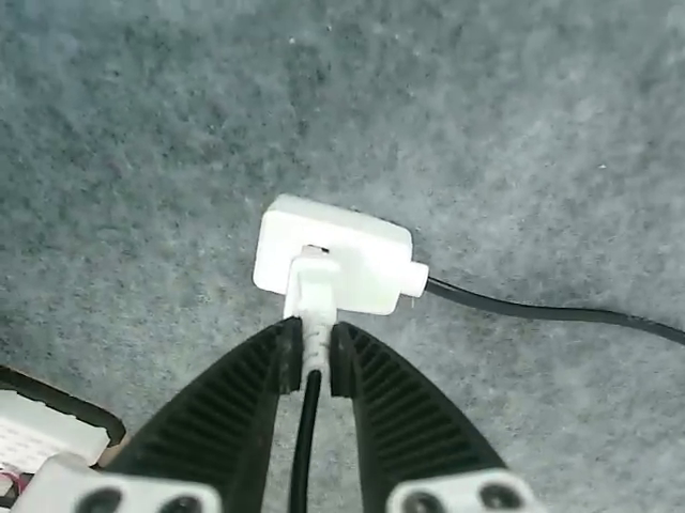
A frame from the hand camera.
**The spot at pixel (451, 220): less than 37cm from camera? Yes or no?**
Yes

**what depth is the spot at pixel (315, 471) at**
Close to 24.6cm.

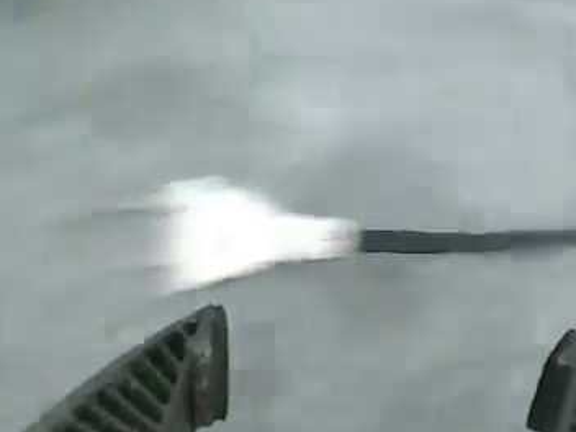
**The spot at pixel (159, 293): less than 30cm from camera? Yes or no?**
Yes

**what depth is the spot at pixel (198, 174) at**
Close to 16.8cm.

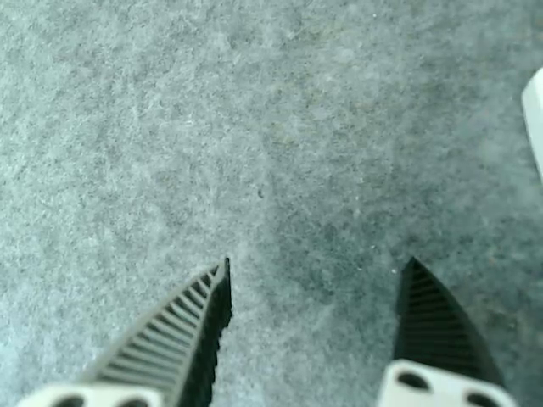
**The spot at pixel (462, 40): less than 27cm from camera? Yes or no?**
Yes

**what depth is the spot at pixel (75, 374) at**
Close to 18.1cm.

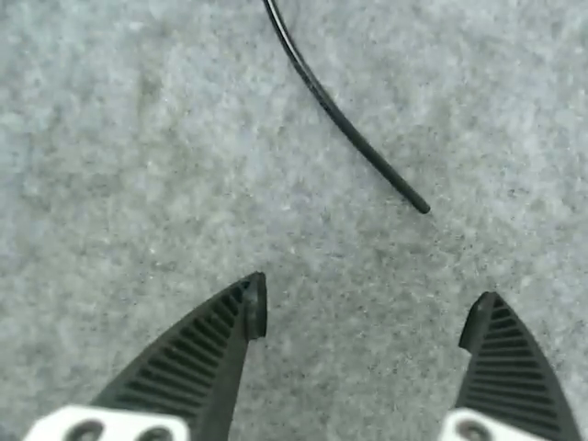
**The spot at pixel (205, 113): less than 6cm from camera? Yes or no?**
No

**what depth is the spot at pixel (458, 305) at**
Close to 15.2cm.

